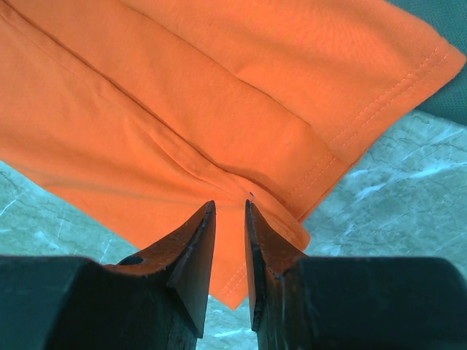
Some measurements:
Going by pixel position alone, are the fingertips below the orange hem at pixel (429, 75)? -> yes
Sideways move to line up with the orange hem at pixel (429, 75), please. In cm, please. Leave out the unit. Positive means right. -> 10.9
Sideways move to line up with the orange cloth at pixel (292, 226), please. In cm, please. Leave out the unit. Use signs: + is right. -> 4.1
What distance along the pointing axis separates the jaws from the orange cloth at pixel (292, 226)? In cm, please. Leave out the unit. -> 1.7
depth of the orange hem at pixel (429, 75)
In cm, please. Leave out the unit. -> 15.5
